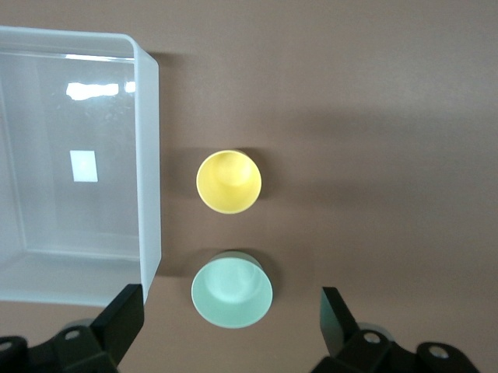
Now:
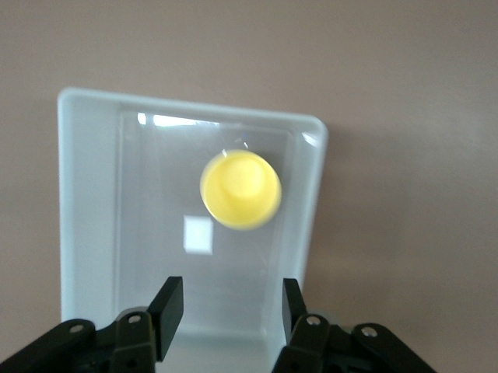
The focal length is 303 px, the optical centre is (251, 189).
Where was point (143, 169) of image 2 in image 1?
[26, 108]
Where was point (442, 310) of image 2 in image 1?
[316, 231]
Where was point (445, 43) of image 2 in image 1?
out of view
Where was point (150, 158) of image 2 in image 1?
[31, 98]
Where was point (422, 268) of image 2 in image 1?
[293, 192]
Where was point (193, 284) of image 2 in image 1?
[87, 213]
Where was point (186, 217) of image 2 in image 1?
[72, 153]
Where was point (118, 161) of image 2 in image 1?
[2, 101]
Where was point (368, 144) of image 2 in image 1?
[226, 74]
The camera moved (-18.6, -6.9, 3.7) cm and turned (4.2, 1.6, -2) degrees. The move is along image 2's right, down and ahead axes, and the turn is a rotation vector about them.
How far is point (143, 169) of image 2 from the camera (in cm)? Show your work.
Same point in image 1: (26, 108)
Lens distortion: small
With the camera's turn undone = (26, 108) rotated by (-4.2, -1.6, 2) degrees = (19, 122)
Parallax in x = 19 - 143 = -124 px
Pixels from centre = 19 - 251 = -232 px
Depth = (focal length · move right - pixels from centre · move ahead) / parallax = (303 · (-18.6) - (-232) · 3.7) / (-124) = (-5635.8 - (-858.4)) / (-124) = -4777.4 / (-124) = 38.5 cm
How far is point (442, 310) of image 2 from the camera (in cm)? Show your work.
Same point in image 1: (316, 231)
Lens distortion: small
With the camera's turn undone = (316, 231) rotated by (-4.2, -1.6, 2) degrees = (306, 256)
Parallax in x = 306 - 442 = -136 px
Pixels from centre = 306 - 251 = 55 px
Depth = (focal length · move right - pixels from centre · move ahead) / parallax = (303 · (-18.6) - 55 · 3.7) / (-136) = (-5635.8 - 203.5) / (-136) = -5839.3 / (-136) = 42.9 cm
